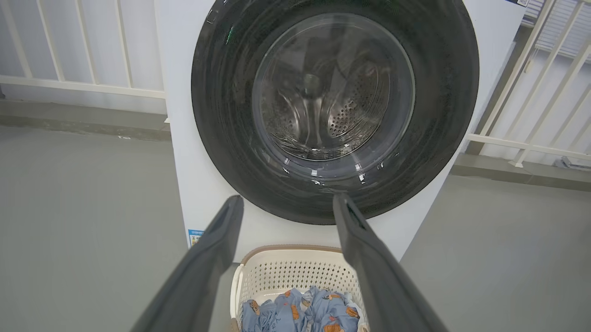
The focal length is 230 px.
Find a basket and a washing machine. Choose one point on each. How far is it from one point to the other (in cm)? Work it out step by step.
Basket: at (278, 269), depth ≈ 54.6 cm
Washing machine: at (329, 91), depth ≈ 44.4 cm
Difference across the image ≈ 40.9 cm
Depth difference = 54.6 - 44.4 = 10.2 cm
Total distance = √(difference across the image² + depth difference²) = √(40.9² + 10.2²) = 42.2 cm
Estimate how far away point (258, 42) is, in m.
0.355
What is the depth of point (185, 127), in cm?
41.5
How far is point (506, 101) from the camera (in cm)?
127.3
